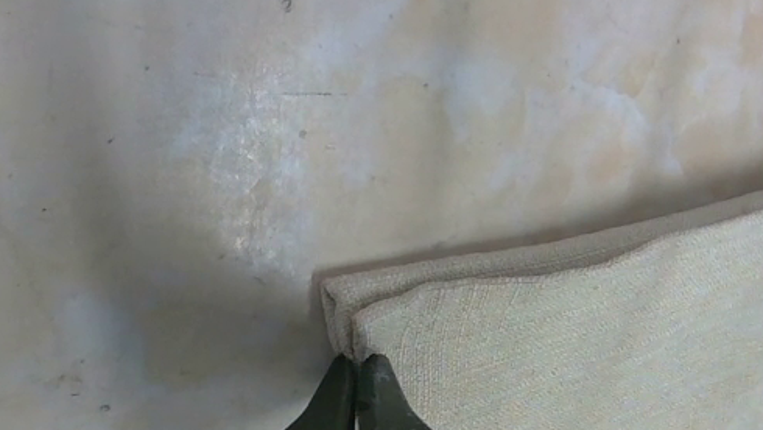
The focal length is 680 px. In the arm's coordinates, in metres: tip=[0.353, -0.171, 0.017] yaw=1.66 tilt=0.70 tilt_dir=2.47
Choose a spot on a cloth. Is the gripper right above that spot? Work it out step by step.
Cloth: pixel (620, 359)
Spot straight below the gripper: (349, 364)
Gap right in the image ≈ 0.095 m
Gap up in the image ≈ -0.025 m
Image right, in the arm's axes = (cos(yaw), sin(yaw)) = (cos(1.66), sin(1.66)) = (-0.089, 0.996)
Image up, in the arm's axes = (-sin(yaw), cos(yaw)) = (-0.996, -0.089)
Move = gap right × image right + gap up × image up = 0.095 × (-0.089, 0.996) + (-0.025) × (-0.996, -0.089) = (0.016, 0.097) m
New position = tip + move = (0.353, -0.171) + (0.016, 0.097) = (0.369, -0.074) m
Distance to move = √(0.016² + 0.097²) = 0.098 m
Lined up (within 0.02 m)? 0.098 ≥ 0.02, so no
